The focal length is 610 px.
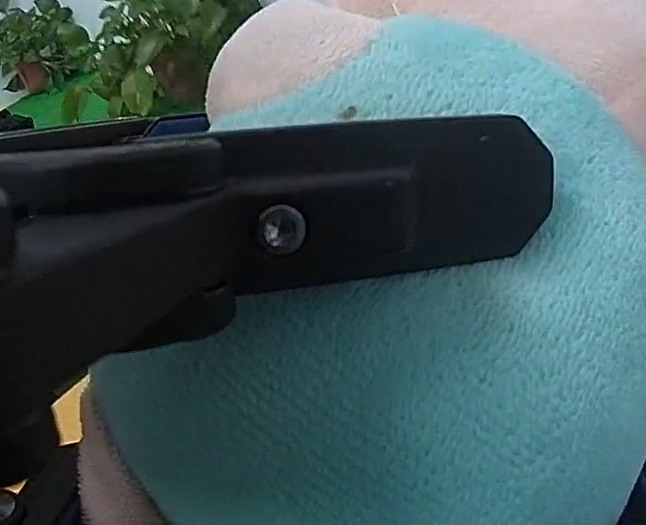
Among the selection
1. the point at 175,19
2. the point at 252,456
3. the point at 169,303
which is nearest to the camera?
the point at 169,303

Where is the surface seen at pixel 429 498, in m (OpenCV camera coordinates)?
(0.014, 0.032, 0.076)

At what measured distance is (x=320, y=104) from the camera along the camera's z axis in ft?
0.288

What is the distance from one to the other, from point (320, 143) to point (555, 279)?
0.037m

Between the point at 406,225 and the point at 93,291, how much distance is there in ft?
0.120

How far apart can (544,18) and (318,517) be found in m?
0.089

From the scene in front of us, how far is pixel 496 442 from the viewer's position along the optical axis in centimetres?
7.5

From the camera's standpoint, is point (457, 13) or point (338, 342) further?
point (457, 13)

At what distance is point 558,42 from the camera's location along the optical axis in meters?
0.093

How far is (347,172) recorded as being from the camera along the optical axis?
0.223 feet

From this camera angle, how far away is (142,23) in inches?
42.56

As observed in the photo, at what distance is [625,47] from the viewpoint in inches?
3.61

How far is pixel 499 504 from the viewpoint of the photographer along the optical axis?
74 mm

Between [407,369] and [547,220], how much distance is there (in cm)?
2.8

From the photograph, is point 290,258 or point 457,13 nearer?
point 290,258

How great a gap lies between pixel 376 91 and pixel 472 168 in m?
0.022

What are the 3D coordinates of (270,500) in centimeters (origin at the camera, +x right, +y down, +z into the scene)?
(-0.8, 3.4, 8.1)

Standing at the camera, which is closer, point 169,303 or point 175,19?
point 169,303

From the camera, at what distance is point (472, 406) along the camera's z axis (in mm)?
76

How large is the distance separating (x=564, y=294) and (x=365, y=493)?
38 millimetres

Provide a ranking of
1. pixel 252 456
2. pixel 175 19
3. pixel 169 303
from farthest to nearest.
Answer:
pixel 175 19
pixel 252 456
pixel 169 303

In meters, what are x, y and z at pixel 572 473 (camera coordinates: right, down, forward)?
(0.033, 0.029, 0.074)

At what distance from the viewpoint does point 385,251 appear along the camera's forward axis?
71mm
